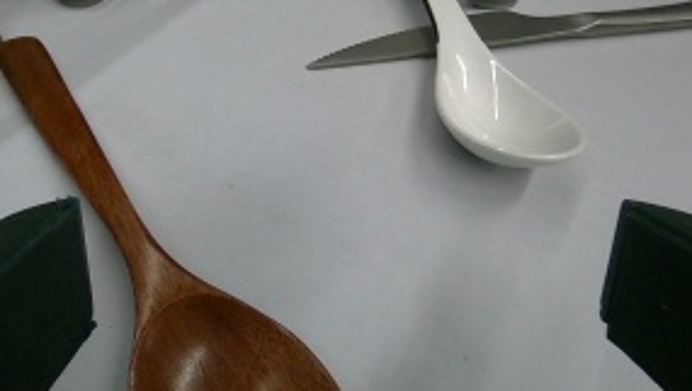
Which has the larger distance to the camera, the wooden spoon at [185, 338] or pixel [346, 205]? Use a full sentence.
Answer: Out of the wooden spoon at [185, 338] and pixel [346, 205], the one further from the camera is pixel [346, 205].
